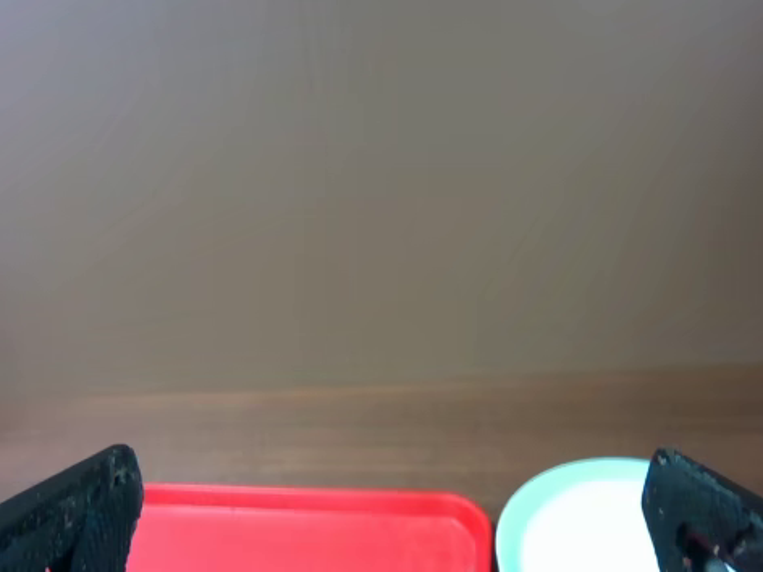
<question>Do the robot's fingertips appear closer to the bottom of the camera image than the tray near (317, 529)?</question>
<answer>No</answer>
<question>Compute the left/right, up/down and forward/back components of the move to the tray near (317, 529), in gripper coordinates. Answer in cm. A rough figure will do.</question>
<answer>left by 7 / down by 31 / forward by 24</answer>
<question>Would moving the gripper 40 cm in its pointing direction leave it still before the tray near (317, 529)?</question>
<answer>No</answer>
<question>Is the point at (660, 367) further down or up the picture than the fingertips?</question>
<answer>Up</answer>
